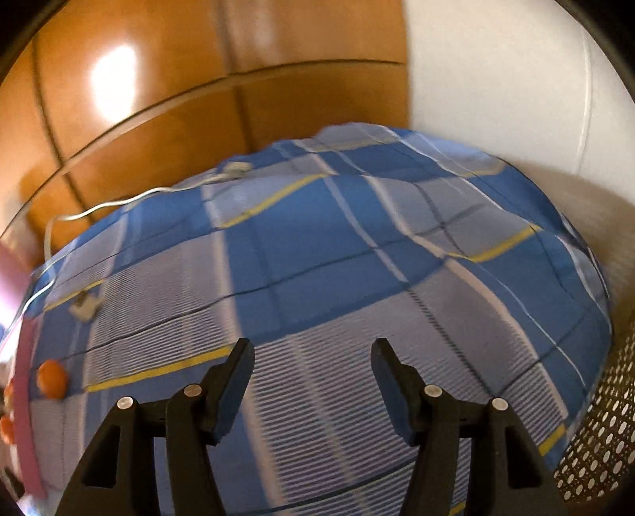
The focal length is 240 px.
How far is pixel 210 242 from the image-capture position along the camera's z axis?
0.244m

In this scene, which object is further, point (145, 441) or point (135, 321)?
point (135, 321)

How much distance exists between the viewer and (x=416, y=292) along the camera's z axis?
0.169 m

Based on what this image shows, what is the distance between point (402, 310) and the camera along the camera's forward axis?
0.161m

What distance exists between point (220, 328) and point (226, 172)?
251mm

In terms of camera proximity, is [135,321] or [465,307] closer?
[465,307]

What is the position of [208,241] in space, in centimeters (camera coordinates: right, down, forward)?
(-11.2, -3.9, 24.6)

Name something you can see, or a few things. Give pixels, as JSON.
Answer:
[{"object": "plug", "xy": [84, 305]}, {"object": "perforated metal basket", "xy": [599, 429]}]

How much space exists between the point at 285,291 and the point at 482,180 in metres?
0.330

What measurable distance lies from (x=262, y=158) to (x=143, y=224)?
0.227 meters

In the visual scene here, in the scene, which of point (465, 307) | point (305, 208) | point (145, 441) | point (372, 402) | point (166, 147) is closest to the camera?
point (145, 441)

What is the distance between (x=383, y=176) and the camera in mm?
294

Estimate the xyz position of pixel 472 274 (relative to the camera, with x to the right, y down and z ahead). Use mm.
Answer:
(116, -2, 150)

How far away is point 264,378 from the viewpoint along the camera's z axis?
0.460ft

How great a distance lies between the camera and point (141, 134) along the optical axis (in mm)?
307

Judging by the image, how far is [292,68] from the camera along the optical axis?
0.330 meters

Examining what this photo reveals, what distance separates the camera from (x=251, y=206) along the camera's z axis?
10.30 inches

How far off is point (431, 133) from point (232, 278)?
1.767ft
